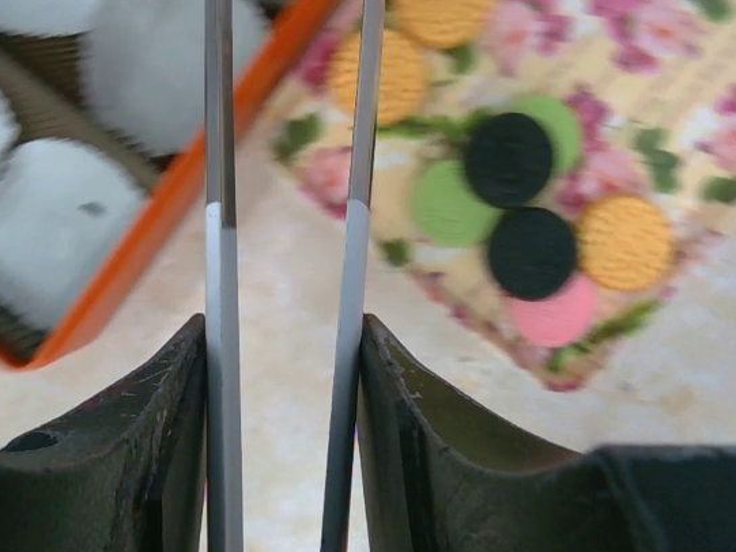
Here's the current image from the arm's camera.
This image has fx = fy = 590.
How wide is the orange cookie at 626,227 where the fingers would close on it? I need it in millimeters. 46 mm.
I'm about to grab the black cookie at 533,239. How wide is it? I need it in millimeters. 41 mm.
From this vantage point, how far off is the pink cookie at 554,321? I need it in millimeters. 299 mm.
how far away is the orange cookie at 626,227 from the camera in this shot
I need it in millimeters. 289 mm.
